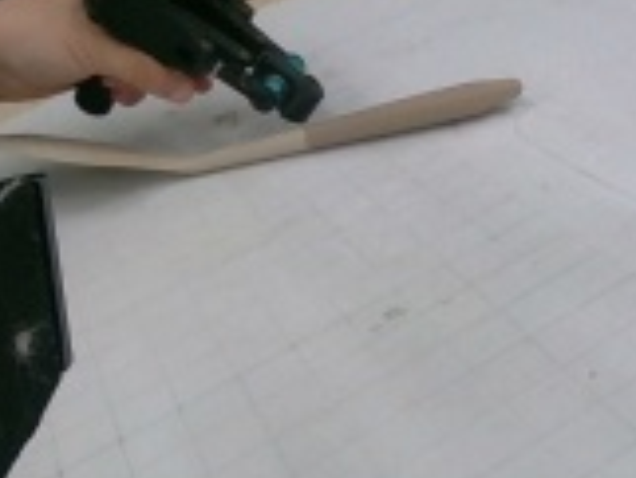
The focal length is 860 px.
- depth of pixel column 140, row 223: 45.8 cm
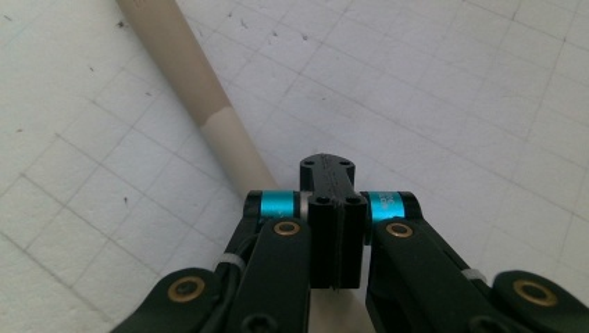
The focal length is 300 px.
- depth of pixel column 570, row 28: 14.1 cm
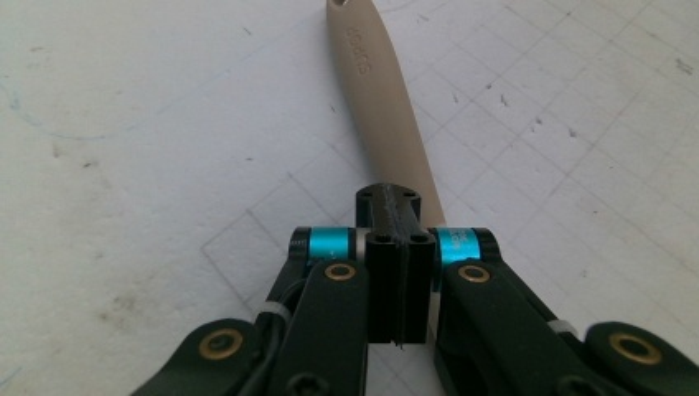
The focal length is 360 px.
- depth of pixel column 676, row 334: 11.5 cm
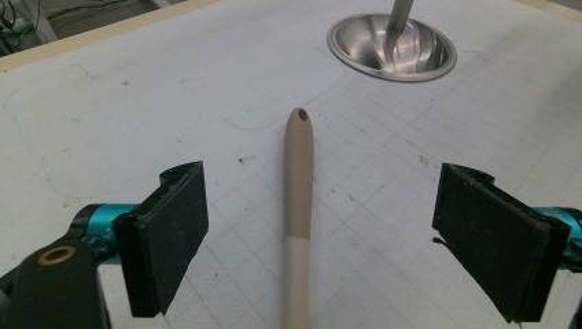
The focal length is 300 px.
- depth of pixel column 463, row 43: 36.1 cm
